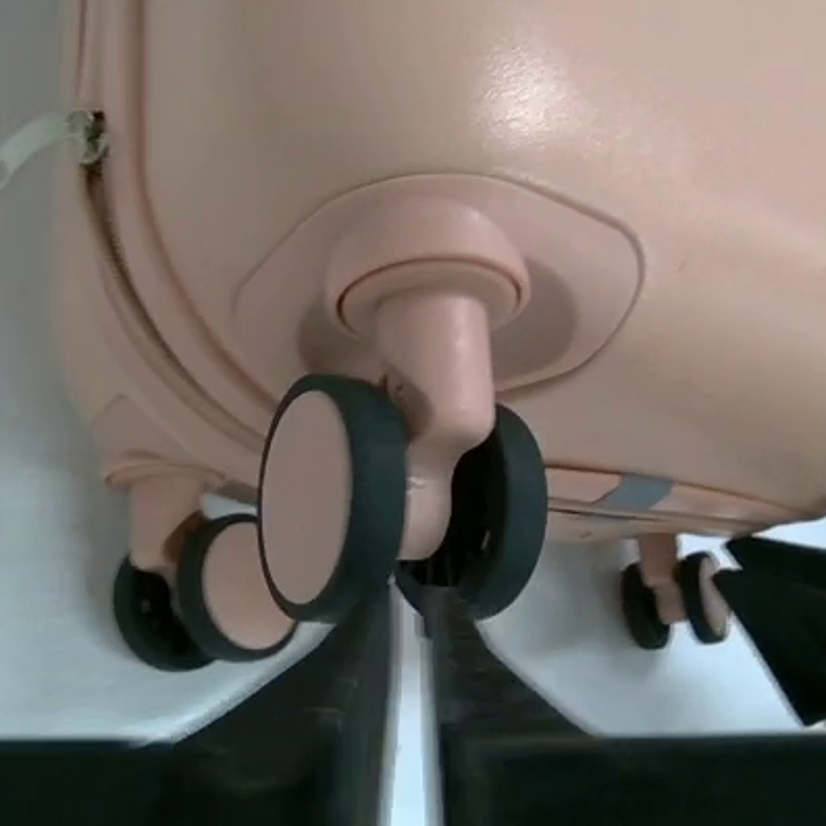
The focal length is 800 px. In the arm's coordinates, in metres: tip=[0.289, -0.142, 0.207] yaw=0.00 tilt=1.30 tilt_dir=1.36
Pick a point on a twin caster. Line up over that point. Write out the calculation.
Twin caster: at (333, 500)
Going straight down, the gripper lands at: (105, 687)
Offset right in the picture ≈ -0.010 m (measured in the arm's xy plane; from this camera angle, the point appears right of the landing spot)
Offset up in the picture ≈ 0.020 m
Picture right, in the arm's axes = (cos(yaw), sin(yaw)) = (cos(0.00), sin(0.00)) = (1.000, 0.000)
Picture up, in the arm's axes = (-sin(yaw), cos(yaw)) = (0.000, 1.000)
Move = offset right × picture right + offset up × picture up = -0.010 × (1.000, 0.000) + 0.020 × (0.000, 1.000) = (-0.010, 0.020) m
Target = tip + move = (0.289, -0.142) + (-0.010, 0.020) = (0.279, -0.122) m
Distance to move = √((-0.010)² + 0.020²) = 0.022 m
Already lined up (within 0.02 m)? 0.022 ≥ 0.02, so no
